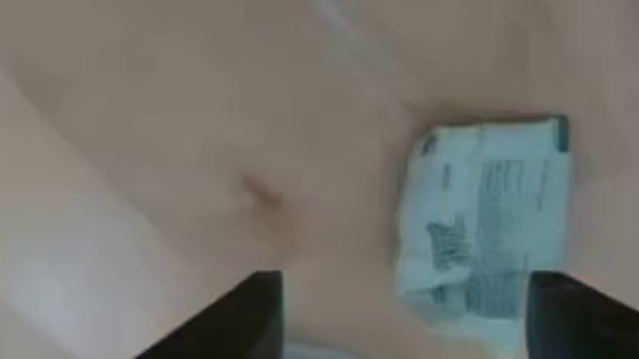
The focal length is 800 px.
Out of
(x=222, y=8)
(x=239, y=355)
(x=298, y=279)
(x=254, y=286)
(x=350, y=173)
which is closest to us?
(x=239, y=355)

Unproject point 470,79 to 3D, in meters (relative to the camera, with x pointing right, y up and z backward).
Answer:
(0.028, 0.018, -0.146)

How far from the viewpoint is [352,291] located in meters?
0.18

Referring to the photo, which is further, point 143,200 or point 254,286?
point 143,200

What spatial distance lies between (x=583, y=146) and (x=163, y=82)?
0.270 ft

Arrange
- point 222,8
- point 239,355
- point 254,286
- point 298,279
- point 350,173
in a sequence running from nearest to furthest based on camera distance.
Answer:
point 239,355, point 254,286, point 222,8, point 350,173, point 298,279

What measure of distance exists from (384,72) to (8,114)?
2.95 inches

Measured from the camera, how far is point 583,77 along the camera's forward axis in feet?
0.47

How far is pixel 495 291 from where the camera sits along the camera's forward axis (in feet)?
0.59

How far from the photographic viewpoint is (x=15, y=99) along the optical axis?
0.15 meters

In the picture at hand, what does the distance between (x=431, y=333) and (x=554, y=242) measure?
0.131ft

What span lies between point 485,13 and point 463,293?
0.07 meters

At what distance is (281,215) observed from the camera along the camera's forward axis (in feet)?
0.56

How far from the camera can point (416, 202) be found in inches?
6.48

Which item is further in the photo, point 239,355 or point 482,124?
point 482,124

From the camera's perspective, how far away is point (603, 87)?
0.15 metres

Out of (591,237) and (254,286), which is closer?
(254,286)

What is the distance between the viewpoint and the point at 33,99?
0.509ft

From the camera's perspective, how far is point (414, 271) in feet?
0.58

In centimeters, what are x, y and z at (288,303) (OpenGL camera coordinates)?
(-0.7, -2.9, -18.8)

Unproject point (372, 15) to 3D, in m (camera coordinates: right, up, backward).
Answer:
(0.009, 0.029, -0.140)

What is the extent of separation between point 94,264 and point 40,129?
0.04 m

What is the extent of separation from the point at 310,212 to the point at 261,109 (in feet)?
0.09
